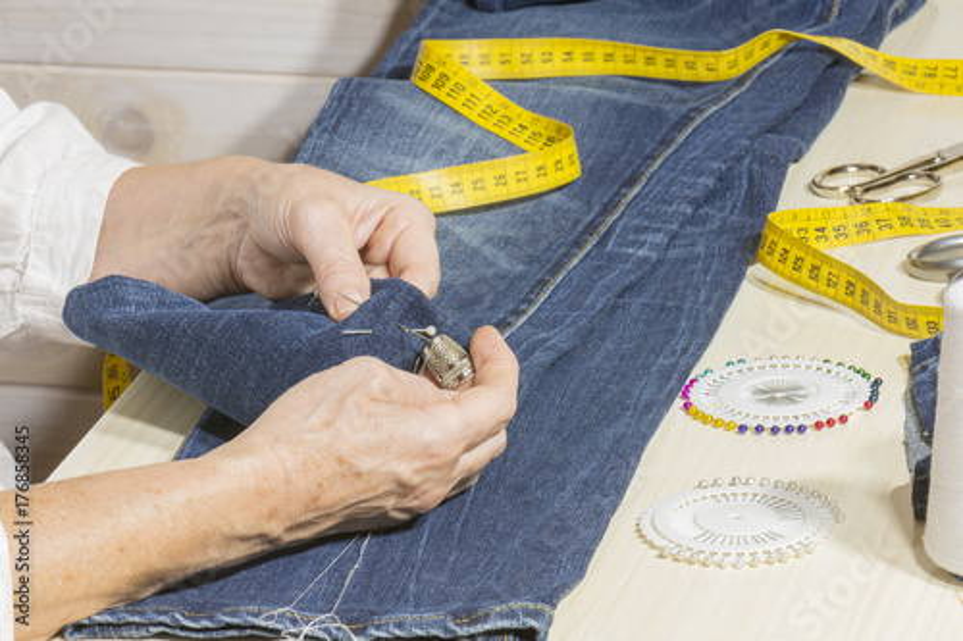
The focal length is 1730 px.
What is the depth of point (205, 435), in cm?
74.2
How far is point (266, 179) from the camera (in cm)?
80.2
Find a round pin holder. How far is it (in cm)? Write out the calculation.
Location: (779, 395)
Opposite edges: (682, 399), (879, 391)
Span in the image = √((879 - 682)² + (399 - 391)²) = 197 px
Actual span ≈ 8.2 cm
Distance = focal length × actual span / span in the image = 1730 × 8.2 / 197 = 72.0 cm
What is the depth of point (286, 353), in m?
0.703
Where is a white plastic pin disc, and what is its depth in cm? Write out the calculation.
Location: (740, 524)
Opposite edges: (640, 528), (842, 518)
Span in the image = √((842 - 640)² + (528 - 518)²) = 202 px
Actual span ≈ 7.6 cm
Distance = focal length × actual span / span in the image = 1730 × 7.6 / 202 = 65.1 cm
